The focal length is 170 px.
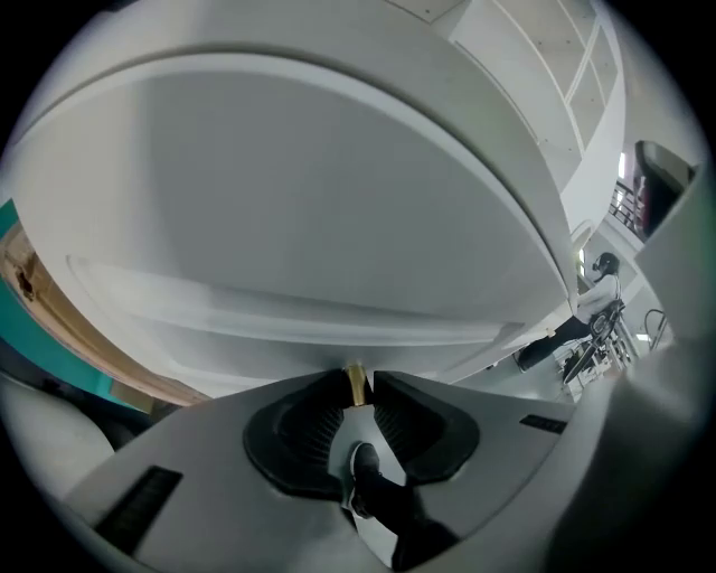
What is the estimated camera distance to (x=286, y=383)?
0.077 m

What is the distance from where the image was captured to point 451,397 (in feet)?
0.197

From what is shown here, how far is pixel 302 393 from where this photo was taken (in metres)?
0.068

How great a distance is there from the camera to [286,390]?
7.0 centimetres

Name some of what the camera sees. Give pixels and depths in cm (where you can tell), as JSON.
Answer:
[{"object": "little brass knob", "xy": [356, 376], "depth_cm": 9.6}, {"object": "drawer", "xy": [335, 343]}]

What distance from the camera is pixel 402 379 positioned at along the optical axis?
84 millimetres

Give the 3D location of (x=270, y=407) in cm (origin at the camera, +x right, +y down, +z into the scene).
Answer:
(-3.5, 4.9, 5.4)

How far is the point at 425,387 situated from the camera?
72 mm

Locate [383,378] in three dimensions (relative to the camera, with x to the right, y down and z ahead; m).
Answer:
(0.014, 0.053, 0.088)

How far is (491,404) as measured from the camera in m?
0.049

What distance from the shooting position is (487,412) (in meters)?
0.045
